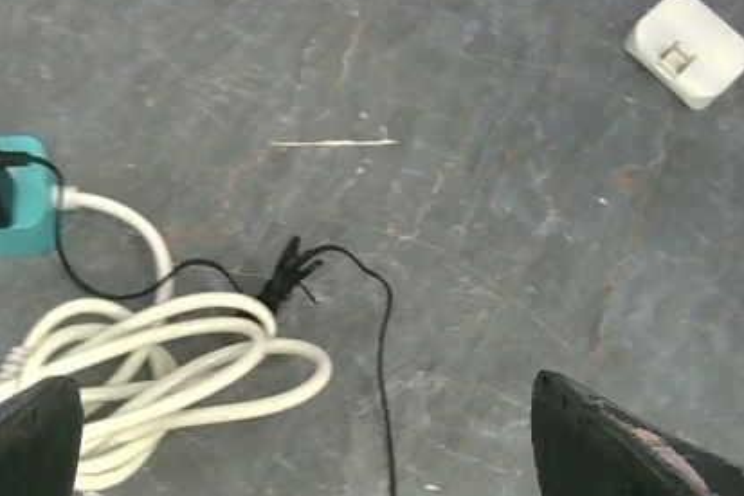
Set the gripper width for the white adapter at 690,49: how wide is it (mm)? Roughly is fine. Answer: The white adapter at 690,49: about 64 millimeters.
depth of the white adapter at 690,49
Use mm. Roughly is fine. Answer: Roughly 456 millimeters.
